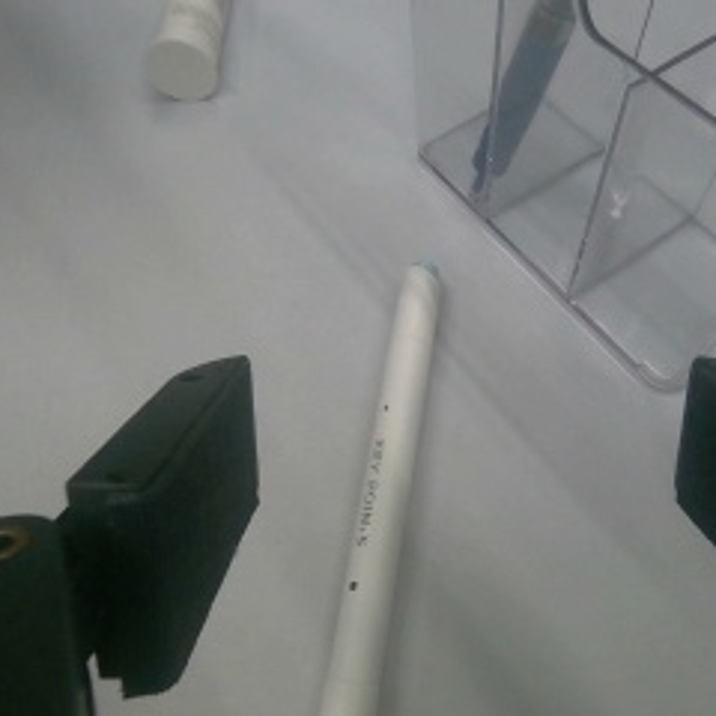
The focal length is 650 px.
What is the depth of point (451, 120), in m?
0.203
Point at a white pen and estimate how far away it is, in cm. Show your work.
Location: (389, 478)
Opposite edges: (360, 487), (410, 497)
Size in the image = √((410 − 360)² + (497 − 487)²) = 51 px
Actual size ≈ 1.3 cm
Distance = focal length × actual size / size in the image = 650 × 1.3 / 51 = 16.6 cm
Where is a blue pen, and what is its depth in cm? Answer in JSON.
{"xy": [529, 76], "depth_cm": 15.9}
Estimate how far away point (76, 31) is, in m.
0.285
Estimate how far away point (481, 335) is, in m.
0.201
